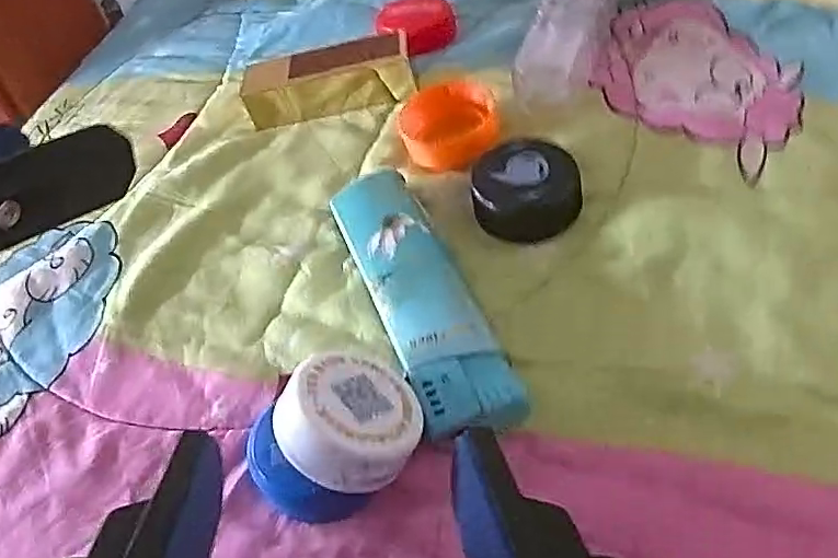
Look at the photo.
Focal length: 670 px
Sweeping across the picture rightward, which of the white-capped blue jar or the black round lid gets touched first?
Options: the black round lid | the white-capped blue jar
the white-capped blue jar
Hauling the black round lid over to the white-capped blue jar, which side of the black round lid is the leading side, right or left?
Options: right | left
left
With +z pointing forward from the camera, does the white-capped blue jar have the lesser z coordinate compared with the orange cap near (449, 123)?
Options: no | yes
yes
